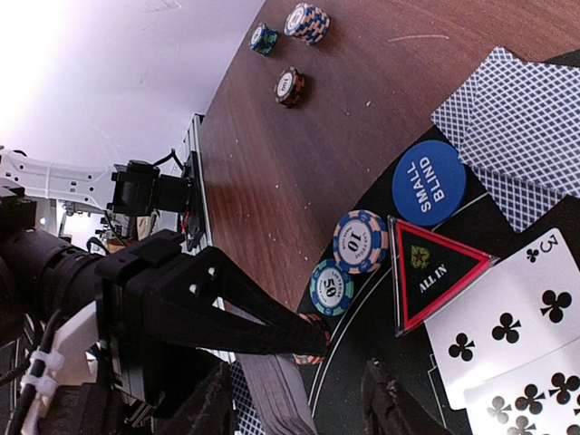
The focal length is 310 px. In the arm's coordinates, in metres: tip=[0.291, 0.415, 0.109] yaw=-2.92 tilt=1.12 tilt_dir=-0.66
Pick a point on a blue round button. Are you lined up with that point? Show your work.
Blue round button: pixel (430, 180)
Where the gripper would land, going straight down: (432, 349)
Offset right in the image ≈ 0.014 m
Offset up in the image ≈ 0.091 m
Image right, in the arm's axes = (cos(yaw), sin(yaw)) = (cos(-2.92), sin(-2.92)) = (-0.976, -0.220)
Image up, in the arm's axes = (-sin(yaw), cos(yaw)) = (0.220, -0.976)
Move = offset right · image right + offset up · image up = 0.014 · (-0.976, -0.220) + 0.091 · (0.220, -0.976) = (0.006, -0.092) m
Goal = tip + move = (0.291, 0.415) + (0.006, -0.092) = (0.297, 0.323) m
Length of the move = √(0.006² + (-0.092)²) = 0.092 m
Lined up (within 0.02 m)? 0.092 ≥ 0.02, so no
